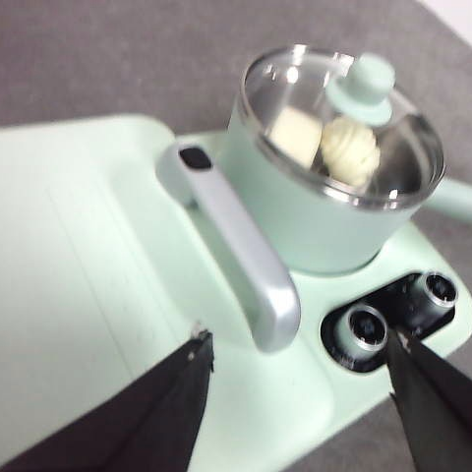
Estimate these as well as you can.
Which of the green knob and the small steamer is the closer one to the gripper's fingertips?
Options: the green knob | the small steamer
the small steamer
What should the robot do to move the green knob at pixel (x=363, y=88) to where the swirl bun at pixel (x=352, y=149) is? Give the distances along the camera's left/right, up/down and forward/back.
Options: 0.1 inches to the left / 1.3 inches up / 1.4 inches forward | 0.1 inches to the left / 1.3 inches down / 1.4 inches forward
0.1 inches to the left / 1.3 inches down / 1.4 inches forward
